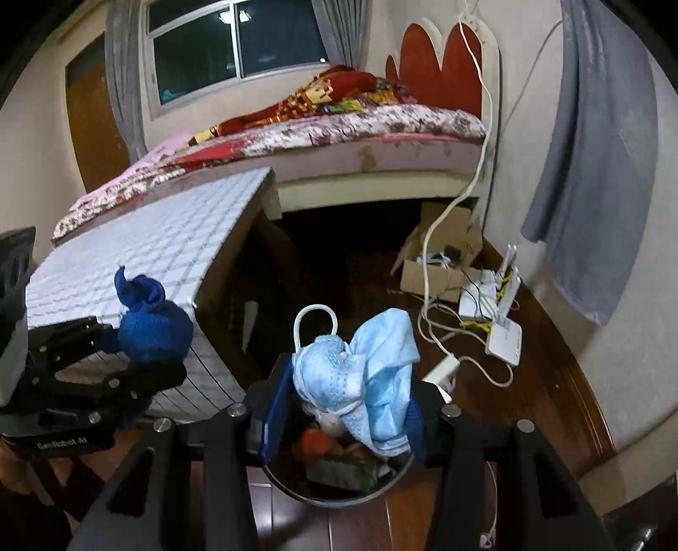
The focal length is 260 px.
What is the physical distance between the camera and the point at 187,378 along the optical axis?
1.002 feet

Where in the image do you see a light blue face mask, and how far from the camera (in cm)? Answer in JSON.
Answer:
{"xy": [365, 382], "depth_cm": 9.7}

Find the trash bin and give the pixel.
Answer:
(339, 493)

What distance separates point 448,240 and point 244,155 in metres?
0.763

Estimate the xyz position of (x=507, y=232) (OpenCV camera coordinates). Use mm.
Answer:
(583, -209, 770)

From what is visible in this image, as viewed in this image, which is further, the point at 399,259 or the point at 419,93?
the point at 419,93

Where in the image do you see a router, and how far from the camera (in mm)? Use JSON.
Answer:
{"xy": [504, 335], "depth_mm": 618}

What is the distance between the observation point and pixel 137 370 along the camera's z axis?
0.346 feet

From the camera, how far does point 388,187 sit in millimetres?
771

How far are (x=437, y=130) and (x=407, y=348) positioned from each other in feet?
2.656

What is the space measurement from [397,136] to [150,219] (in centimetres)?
72.2

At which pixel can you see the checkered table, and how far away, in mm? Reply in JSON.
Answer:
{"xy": [170, 250], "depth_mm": 329}

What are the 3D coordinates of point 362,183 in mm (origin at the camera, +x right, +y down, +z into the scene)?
(65, -334, 754)

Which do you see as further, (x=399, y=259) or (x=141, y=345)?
(x=399, y=259)

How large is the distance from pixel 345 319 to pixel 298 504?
1.759 ft

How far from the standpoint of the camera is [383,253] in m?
1.026

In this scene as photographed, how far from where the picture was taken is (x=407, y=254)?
88.2cm

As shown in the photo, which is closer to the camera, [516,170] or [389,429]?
[389,429]

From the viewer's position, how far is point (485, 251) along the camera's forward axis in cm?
91.3

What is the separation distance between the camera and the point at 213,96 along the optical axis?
149.9cm

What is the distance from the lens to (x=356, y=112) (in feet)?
2.240
